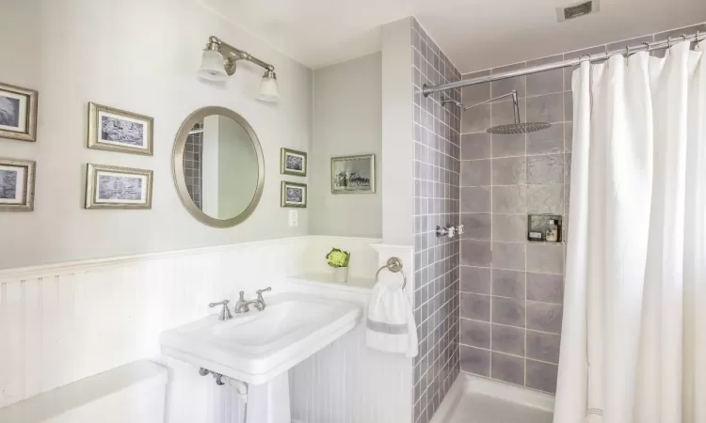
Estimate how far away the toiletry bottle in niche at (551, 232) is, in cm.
211.7
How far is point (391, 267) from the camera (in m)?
1.62
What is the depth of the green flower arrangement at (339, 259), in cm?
196.9
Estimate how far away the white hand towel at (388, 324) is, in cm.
153.6
